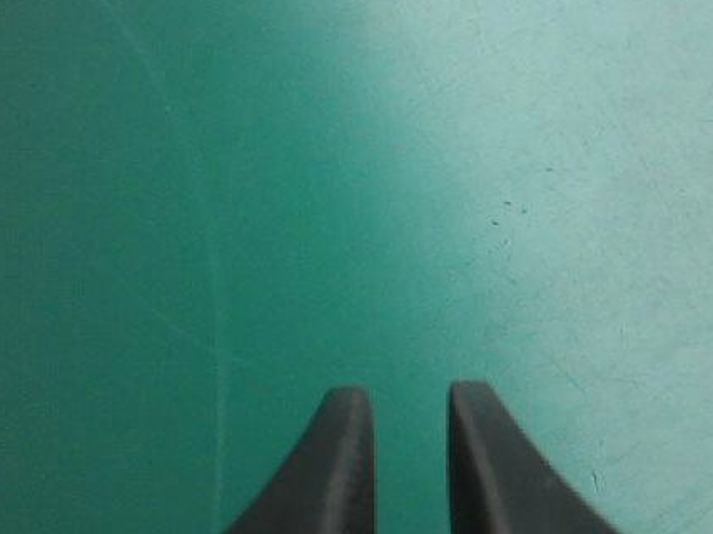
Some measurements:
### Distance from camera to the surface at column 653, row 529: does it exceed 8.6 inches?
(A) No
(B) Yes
(B) Yes

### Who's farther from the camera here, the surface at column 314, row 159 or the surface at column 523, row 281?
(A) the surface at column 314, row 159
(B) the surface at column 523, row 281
(A) the surface at column 314, row 159

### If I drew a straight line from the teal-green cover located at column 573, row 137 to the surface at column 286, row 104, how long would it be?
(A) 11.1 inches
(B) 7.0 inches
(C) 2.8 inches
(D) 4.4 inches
(B) 7.0 inches

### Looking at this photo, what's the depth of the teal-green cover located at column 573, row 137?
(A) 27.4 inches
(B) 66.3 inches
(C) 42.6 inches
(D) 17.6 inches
(D) 17.6 inches

